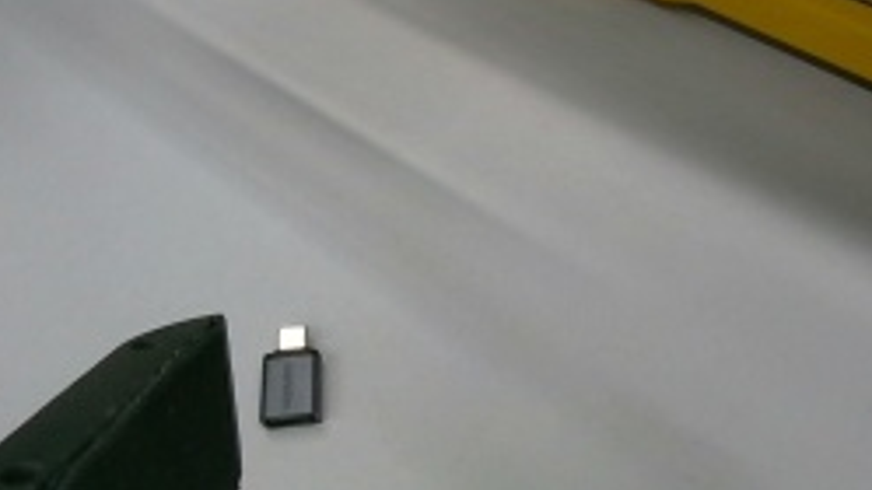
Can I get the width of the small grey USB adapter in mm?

14

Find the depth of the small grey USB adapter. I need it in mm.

189

